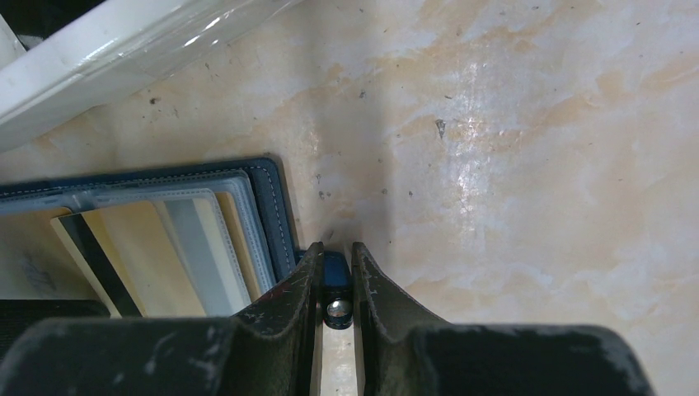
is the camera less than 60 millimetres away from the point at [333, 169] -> Nope
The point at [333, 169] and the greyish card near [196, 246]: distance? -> 63 millimetres
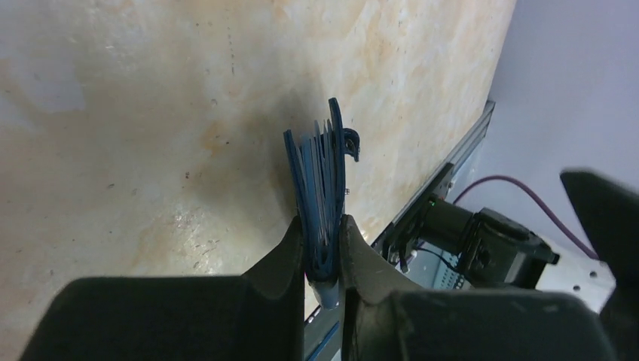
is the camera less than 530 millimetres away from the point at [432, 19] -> Yep
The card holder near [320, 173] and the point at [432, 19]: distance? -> 199 millimetres
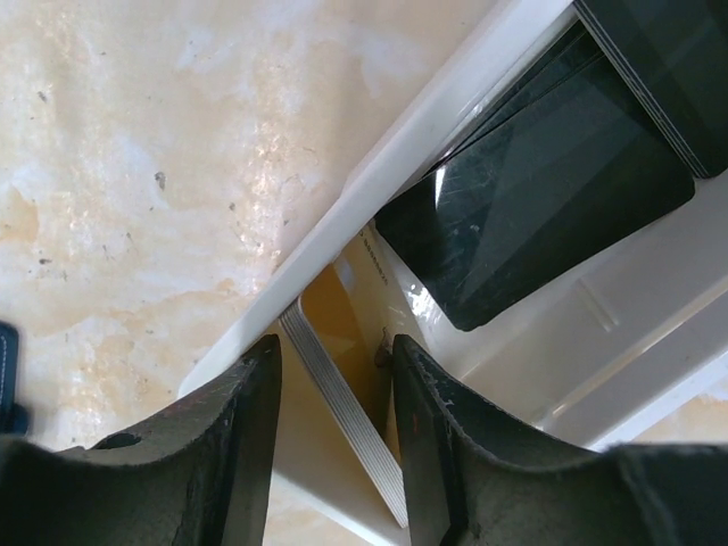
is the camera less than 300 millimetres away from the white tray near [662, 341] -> Yep
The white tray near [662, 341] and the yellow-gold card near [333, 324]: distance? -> 93 millimetres
